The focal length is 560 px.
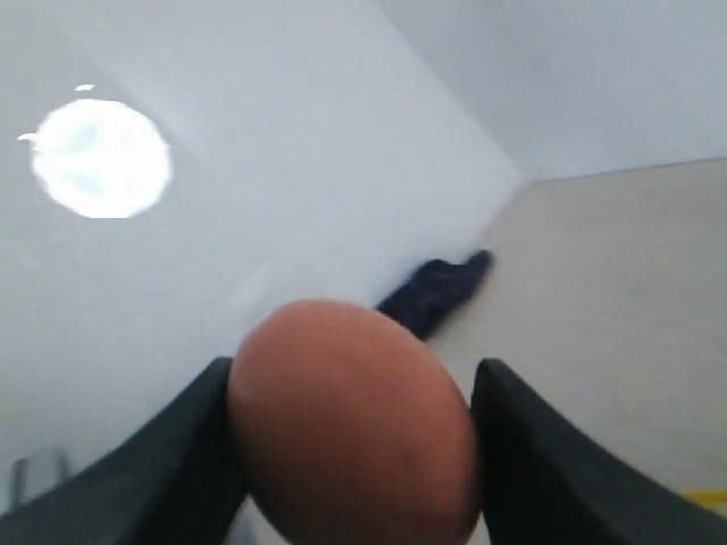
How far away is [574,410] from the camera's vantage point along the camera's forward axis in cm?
51.1

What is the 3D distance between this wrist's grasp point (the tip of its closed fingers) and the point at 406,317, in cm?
72.8

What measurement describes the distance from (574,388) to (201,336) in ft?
1.551

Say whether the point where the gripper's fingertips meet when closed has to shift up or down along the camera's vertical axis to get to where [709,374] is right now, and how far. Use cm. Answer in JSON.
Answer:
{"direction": "down", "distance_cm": 6.4}

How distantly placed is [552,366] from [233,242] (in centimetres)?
43.3

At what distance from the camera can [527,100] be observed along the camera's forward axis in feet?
2.547

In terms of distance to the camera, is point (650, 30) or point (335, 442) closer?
point (335, 442)

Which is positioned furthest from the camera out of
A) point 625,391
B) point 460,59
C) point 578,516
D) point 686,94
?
point 460,59

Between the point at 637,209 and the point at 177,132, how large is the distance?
57.6 centimetres

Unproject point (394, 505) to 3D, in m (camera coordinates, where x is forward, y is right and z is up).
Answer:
(0.091, 0.005, -0.041)

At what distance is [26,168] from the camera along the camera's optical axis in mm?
645

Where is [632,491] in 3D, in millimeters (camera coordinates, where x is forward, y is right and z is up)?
(71, 34, -31)

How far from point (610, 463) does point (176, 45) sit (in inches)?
28.76

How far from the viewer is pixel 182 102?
71.0 centimetres

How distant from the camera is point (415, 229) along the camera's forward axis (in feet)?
2.890

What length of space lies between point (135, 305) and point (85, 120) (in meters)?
0.232

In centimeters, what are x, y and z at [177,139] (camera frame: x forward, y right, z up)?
(71.2, -23.3, 14.0)

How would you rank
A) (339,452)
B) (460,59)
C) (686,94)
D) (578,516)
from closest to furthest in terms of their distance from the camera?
1. (578,516)
2. (339,452)
3. (686,94)
4. (460,59)

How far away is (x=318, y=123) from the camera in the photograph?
2.600 ft

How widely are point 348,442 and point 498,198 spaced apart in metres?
0.877

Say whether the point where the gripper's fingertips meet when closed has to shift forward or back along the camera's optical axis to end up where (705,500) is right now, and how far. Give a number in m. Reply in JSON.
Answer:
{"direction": "forward", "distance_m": 0.223}

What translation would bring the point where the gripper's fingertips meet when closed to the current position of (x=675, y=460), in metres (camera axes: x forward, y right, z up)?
(0.282, 0.224, -0.118)

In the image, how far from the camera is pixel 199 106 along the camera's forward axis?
0.719 meters

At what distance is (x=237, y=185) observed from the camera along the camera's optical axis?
755mm

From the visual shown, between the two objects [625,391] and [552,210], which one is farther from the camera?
[552,210]

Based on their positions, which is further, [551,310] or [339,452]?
[551,310]

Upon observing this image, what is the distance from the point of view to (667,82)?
59.5cm
